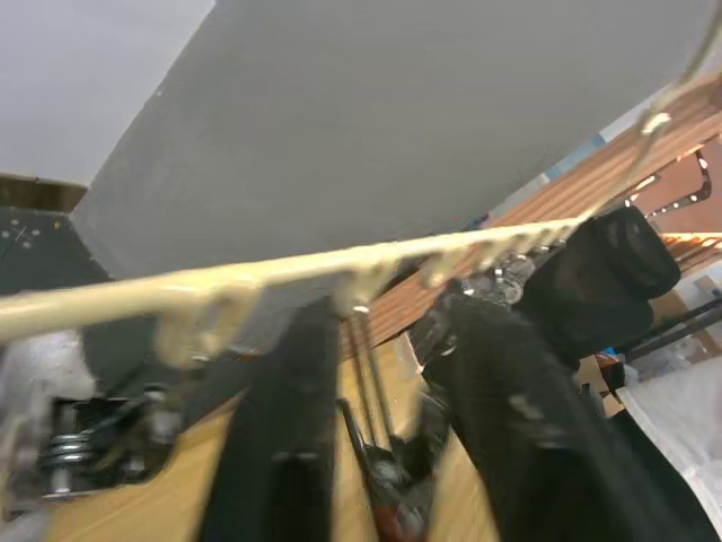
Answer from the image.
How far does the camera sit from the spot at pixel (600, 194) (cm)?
39.7 cm
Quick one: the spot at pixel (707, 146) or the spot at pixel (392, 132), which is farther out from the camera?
The spot at pixel (392, 132)
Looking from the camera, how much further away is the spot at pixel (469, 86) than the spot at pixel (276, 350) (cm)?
64.3 cm
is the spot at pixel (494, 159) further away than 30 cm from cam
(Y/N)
Y
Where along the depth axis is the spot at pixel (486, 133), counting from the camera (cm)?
74.9 cm
